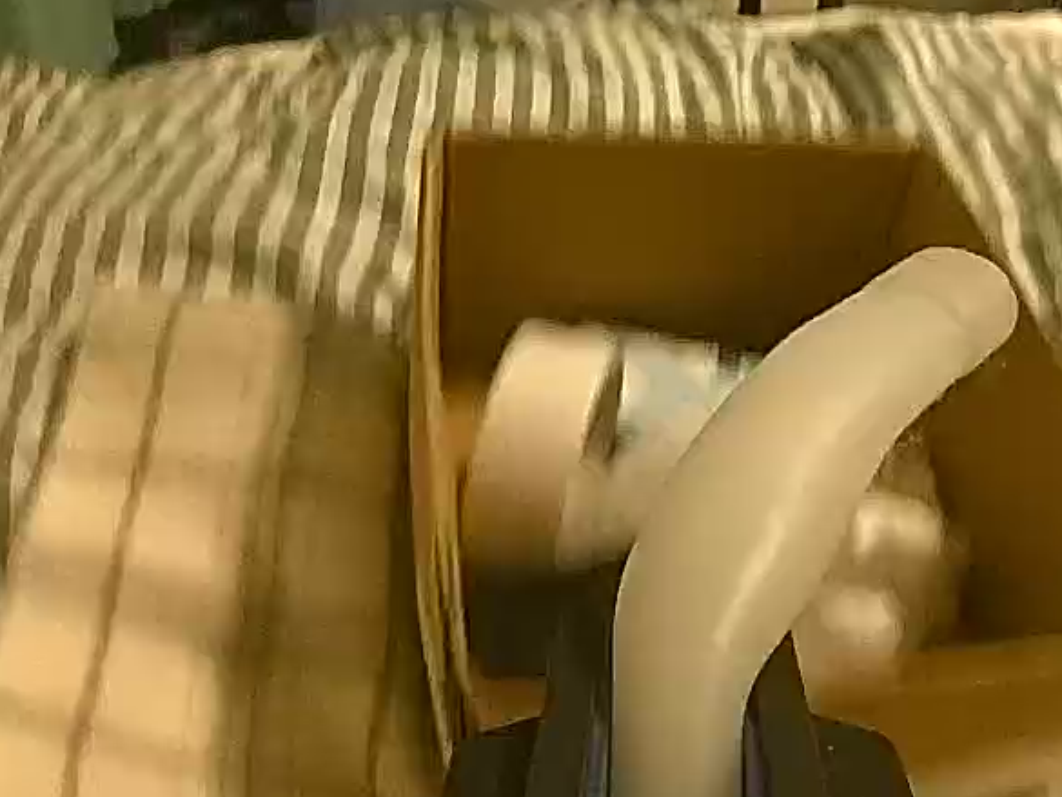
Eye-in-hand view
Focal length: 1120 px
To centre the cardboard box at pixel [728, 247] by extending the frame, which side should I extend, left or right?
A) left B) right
B

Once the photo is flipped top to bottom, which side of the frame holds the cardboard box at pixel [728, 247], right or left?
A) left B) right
B

